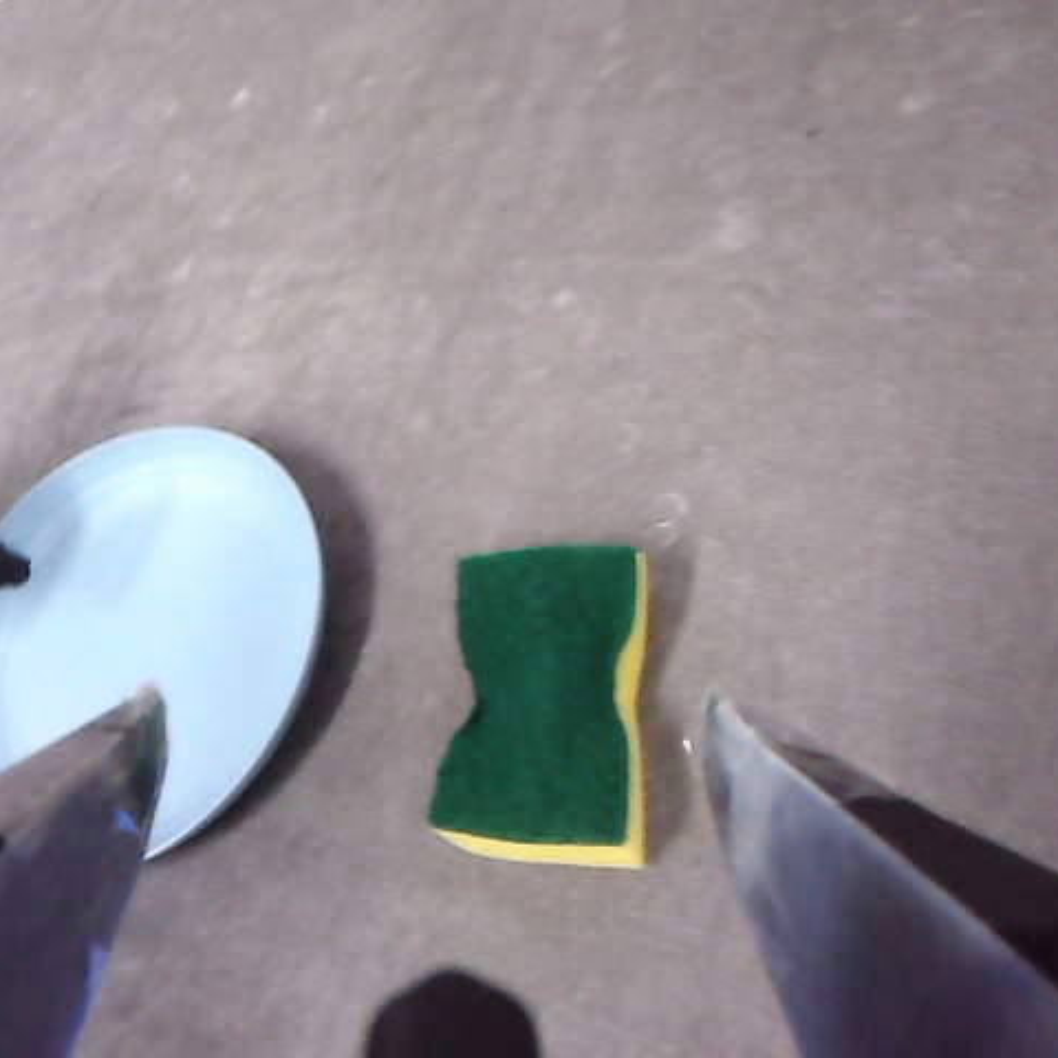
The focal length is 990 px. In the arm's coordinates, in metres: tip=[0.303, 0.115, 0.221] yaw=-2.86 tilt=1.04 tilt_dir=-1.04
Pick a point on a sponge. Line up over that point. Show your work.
Sponge: at (538, 783)
Where the gripper would land: (713, 999)
Offset right in the picture ~ -0.039 m
Offset up in the picture ~ 0.059 m
Picture right, in the arm's axes = (cos(yaw), sin(yaw)) = (cos(-2.86), sin(-2.86)) = (-0.961, -0.278)
Picture up, in the arm's axes = (-sin(yaw), cos(yaw)) = (0.278, -0.961)
Move = offset right * picture right + offset up * picture up = -0.039 * (-0.961, -0.278) + 0.059 * (0.278, -0.961) = (0.054, -0.046) m
New position = tip + move = (0.303, 0.115) + (0.054, -0.046) = (0.357, 0.069) m
Distance to move = sqrt(0.054**2 + (-0.046)**2) = 0.071 m
Lined up before the move (within 0.02 m)? 0.071 >= 0.02, so no
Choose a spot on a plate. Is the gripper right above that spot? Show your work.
Plate: at (170, 545)
Where the gripper would land: (713, 999)
Offset right in the picture ~ -0.221 m
Offset up in the picture ~ 0.211 m
Picture right, in the arm's axes = (cos(yaw), sin(yaw)) = (cos(-2.86), sin(-2.86)) = (-0.961, -0.278)
Picture up, in the arm's axes = (-sin(yaw), cos(yaw)) = (0.278, -0.961)
Move = offset right * picture right + offset up * picture up = -0.221 * (-0.961, -0.278) + 0.211 * (0.278, -0.961) = (0.271, -0.141) m
New position = tip + move = (0.303, 0.115) + (0.271, -0.141) = (0.574, -0.026) m
Distance to move = sqrt(0.271**2 + (-0.141)**2) = 0.305 m
Lined up (within 0.02 m)? 0.305 >= 0.02, so no
